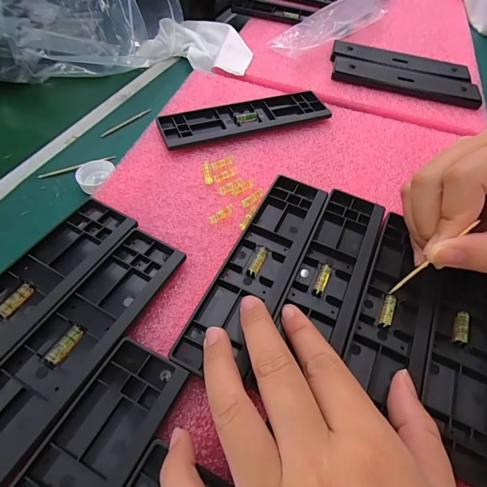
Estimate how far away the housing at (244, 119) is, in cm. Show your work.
Opposite edges: (161, 133), (323, 105)
True size: about 15.2 cm
Size in the image = sqrt((323 - 161)^2 + (133 - 105)^2) = 164 px
Focal length: about 330 px
Distance = focal length * true size / size in the image = 330 * 15.2 / 164 = 30.6 cm
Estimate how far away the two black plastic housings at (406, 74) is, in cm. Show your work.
Opposite edges: (330, 59), (479, 90)
True size: about 17.4 cm
Size in the image = sqrt((479 - 330)^2 + (90 - 59)^2) = 152 px
Distance = focal length * true size / size in the image = 330 * 17.4 / 152 = 37.8 cm
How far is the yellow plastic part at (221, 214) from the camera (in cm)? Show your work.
Opposite edges: (209, 222), (233, 207)
True size: about 2.0 cm
Size in the image = sqrt((233 - 209)^2 + (222 - 207)^2) = 28 px
Distance = focal length * true size / size in the image = 330 * 2.0 / 28 = 23.6 cm
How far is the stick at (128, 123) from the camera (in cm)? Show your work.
Opposite edges: (100, 136), (151, 109)
True size: about 5.7 cm
Size in the image = sqrt((151 - 100)^2 + (136 - 109)^2) = 58 px
Distance = focal length * true size / size in the image = 330 * 5.7 / 58 = 32.4 cm
